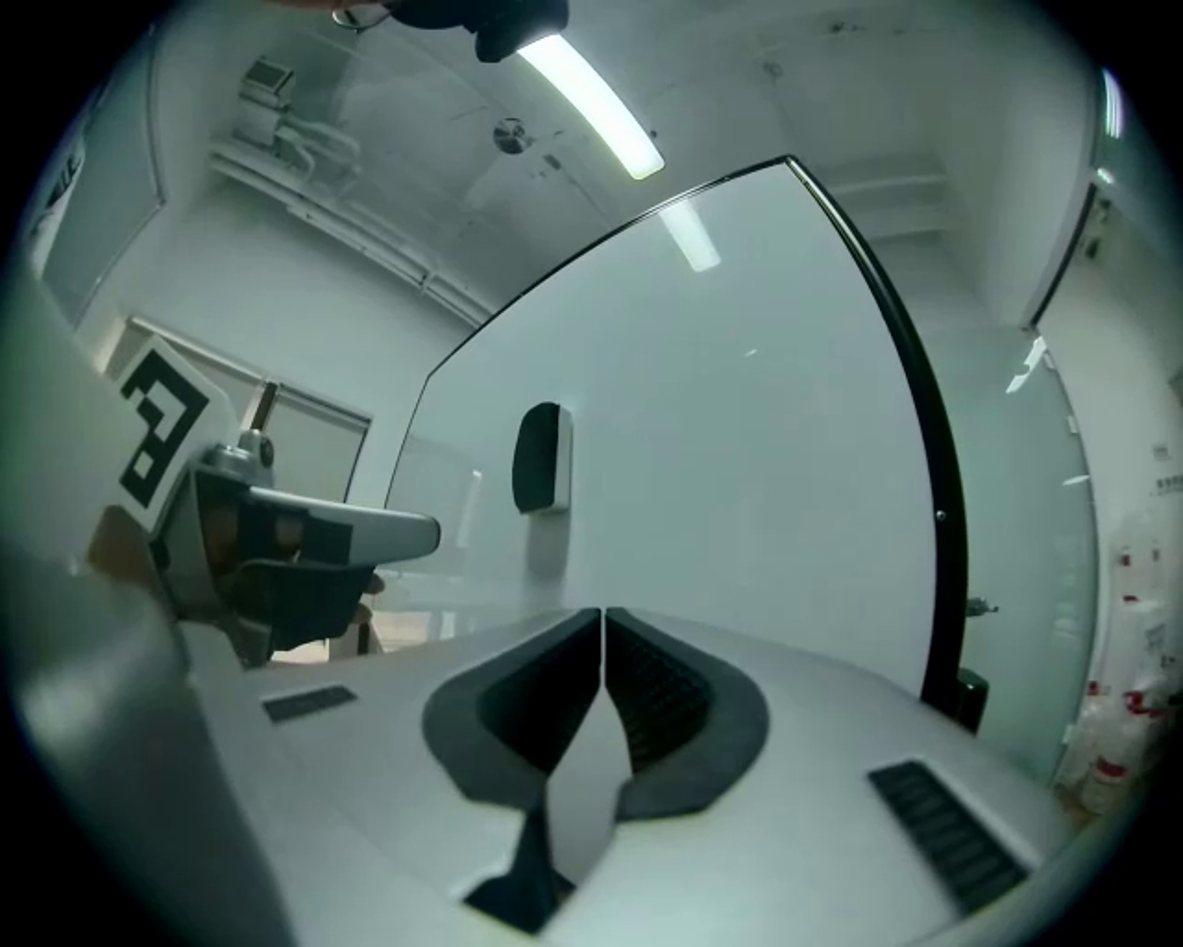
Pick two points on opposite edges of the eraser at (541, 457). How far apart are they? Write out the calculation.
Actual size ≈ 10.8 cm
Edges: (540, 511), (544, 402)
Size in pixels = √((544 − 540)² + (511 − 402)²) = 109 px
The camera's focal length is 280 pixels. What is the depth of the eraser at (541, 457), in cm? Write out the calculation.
Distance from the camera = focal length × actual size ÷ size in pixels = 280 × 10.8 ÷ 109 = 27.7 cm
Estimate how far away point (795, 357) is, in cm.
16.8
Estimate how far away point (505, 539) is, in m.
0.313
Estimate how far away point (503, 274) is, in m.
2.238
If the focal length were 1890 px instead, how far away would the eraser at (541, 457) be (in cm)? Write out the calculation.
Distance from the camera = focal length × actual size ÷ size in pixels = 1890 × 10.8 ÷ 109 = 187.3 cm
